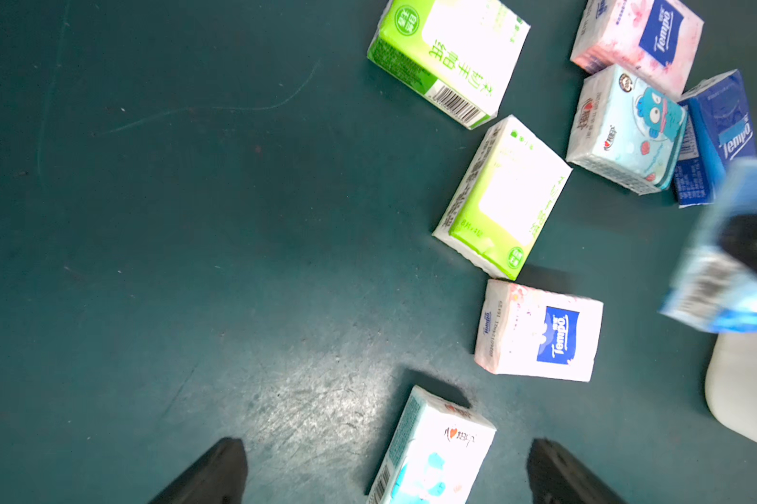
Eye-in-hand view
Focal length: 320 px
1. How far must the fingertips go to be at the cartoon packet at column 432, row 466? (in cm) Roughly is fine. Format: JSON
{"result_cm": 10}
